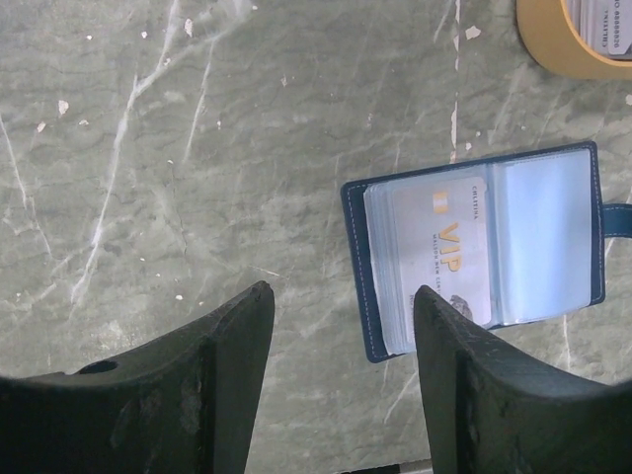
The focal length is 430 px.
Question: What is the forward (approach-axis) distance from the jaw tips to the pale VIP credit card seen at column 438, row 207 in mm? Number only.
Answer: 76

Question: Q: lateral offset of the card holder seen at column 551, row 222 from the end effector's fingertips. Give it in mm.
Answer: 115 to the right

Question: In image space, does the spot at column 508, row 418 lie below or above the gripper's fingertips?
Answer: below

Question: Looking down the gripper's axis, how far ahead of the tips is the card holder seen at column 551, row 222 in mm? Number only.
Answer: 82

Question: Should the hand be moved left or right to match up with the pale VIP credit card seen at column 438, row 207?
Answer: right

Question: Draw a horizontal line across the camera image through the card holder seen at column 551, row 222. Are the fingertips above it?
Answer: no

